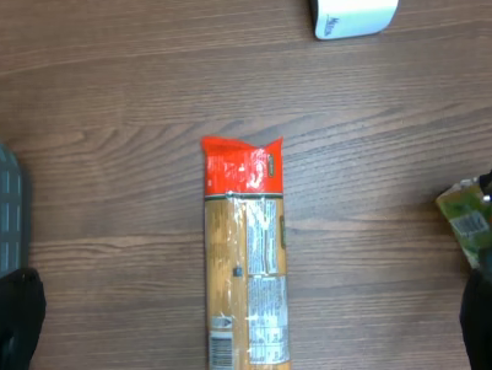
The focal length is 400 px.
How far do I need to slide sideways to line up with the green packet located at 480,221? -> It's 8.2in right.
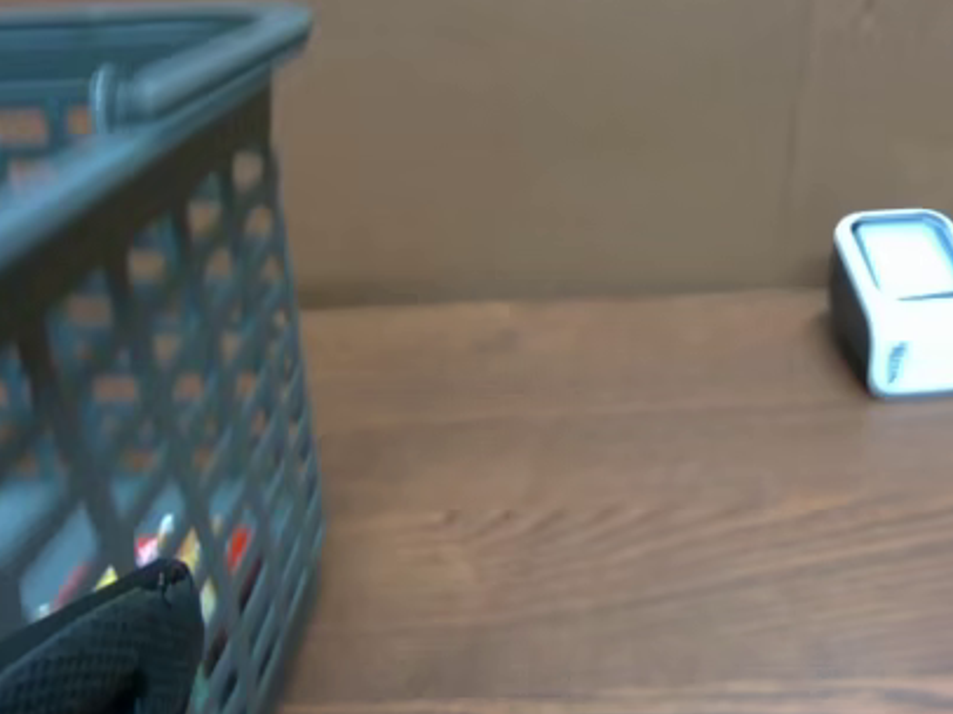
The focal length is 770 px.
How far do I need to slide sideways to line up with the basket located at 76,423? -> It's 4.8in left.
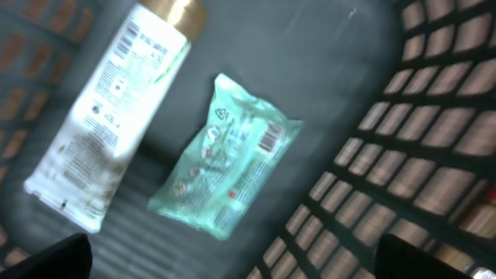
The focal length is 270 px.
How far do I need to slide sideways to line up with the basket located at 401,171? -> It's 4.4in right.
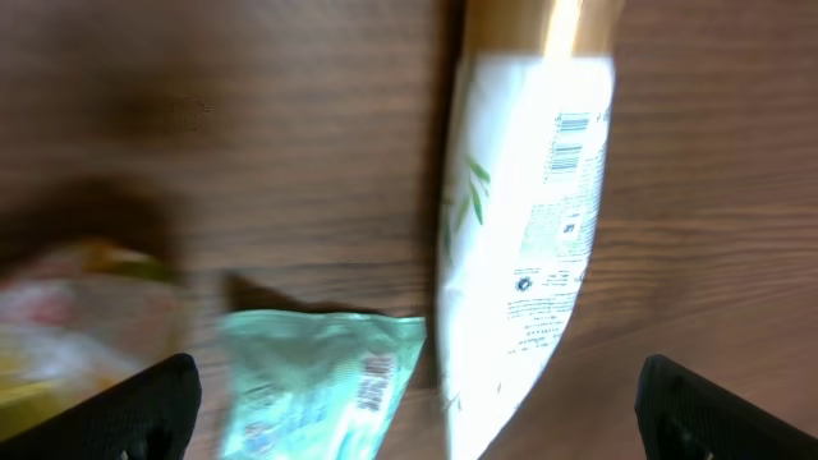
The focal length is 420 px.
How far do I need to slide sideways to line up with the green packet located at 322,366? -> It's 1.3in left.
